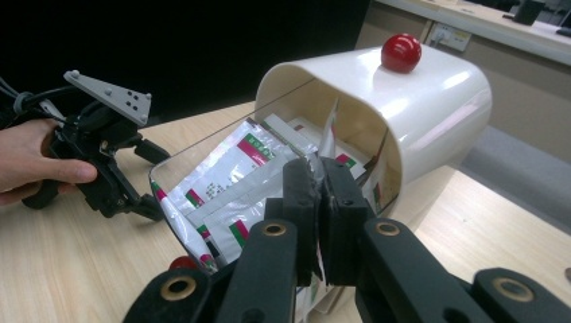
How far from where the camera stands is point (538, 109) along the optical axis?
1196 millimetres

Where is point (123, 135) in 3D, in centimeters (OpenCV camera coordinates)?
(-15.7, -2.5, 28.2)

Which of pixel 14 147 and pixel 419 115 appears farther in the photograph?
pixel 14 147

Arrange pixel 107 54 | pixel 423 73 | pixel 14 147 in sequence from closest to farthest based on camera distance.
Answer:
1. pixel 423 73
2. pixel 14 147
3. pixel 107 54

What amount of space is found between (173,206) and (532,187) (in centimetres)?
191.0

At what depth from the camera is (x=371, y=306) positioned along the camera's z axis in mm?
68

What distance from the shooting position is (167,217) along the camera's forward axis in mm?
152

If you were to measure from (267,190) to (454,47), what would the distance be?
1.48 meters

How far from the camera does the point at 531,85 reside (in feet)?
3.88

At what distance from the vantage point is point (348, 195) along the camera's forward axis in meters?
0.08

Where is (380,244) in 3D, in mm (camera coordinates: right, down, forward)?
(21, 18, 64)

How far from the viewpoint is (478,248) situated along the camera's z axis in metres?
0.36

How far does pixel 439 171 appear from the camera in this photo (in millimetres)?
204

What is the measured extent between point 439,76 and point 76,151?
1.015 ft

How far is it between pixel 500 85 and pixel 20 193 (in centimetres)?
157.4

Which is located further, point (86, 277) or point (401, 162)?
point (86, 277)

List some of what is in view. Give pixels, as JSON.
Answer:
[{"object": "thin packet", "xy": [327, 137]}]

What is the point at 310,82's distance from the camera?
0.25 metres
